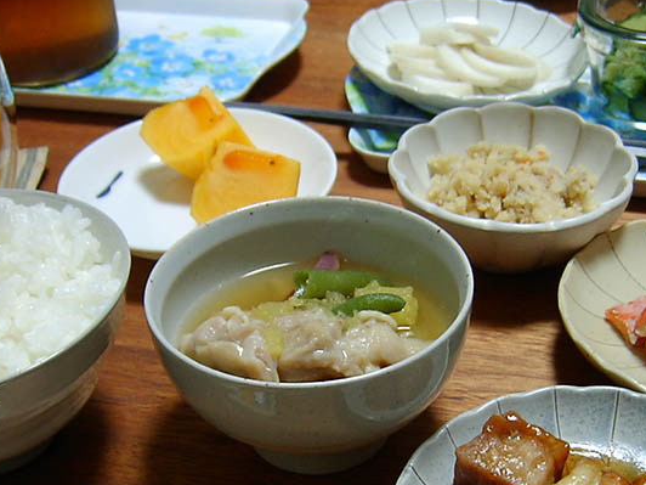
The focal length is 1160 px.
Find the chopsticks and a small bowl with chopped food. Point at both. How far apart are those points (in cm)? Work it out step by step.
Chopsticks: at (641, 148), depth ≈ 59.2 cm
Small bowl with chopped food: at (312, 323), depth ≈ 41.9 cm
Gap across the image ≈ 18.7 cm
Depth gap = 59.2 − 41.9 = 17.3 cm
Distance = √(gap across the image² + depth gap²) = √(18.7² + 17.3²) = 25.5 cm
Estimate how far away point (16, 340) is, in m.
0.42
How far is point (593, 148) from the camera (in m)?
0.57
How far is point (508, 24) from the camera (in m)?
0.73
